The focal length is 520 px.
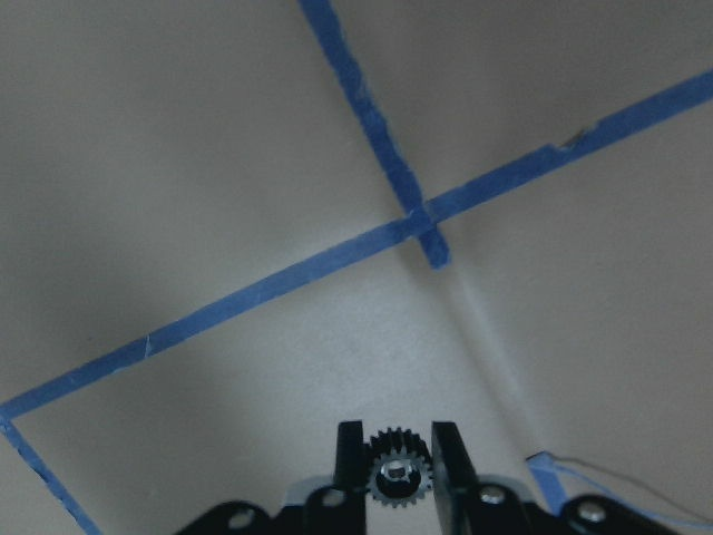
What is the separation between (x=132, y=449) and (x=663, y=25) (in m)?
0.290

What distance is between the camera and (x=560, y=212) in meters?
0.195

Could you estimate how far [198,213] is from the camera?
8.36 inches

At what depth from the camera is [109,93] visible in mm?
200

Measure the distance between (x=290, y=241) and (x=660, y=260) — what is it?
0.471ft

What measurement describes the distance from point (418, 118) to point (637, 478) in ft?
0.610

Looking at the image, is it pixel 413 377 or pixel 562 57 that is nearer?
pixel 562 57

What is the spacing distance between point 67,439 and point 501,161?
0.249 meters

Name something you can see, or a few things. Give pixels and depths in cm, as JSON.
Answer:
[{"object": "bearing gear", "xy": [400, 478], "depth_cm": 16.0}]

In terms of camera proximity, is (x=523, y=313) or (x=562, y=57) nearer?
(x=562, y=57)

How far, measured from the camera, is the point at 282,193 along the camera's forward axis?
20.5cm

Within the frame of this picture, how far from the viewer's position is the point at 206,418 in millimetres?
249

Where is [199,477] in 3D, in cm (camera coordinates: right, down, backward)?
(-8.0, 10.6, -26.2)

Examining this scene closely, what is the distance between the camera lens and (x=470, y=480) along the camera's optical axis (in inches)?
4.76

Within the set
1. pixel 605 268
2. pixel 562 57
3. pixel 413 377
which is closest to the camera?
pixel 562 57

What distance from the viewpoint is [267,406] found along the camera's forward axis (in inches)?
9.51

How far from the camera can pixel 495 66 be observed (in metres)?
0.180

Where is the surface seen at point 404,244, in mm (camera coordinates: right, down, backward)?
(18, -9, -206)
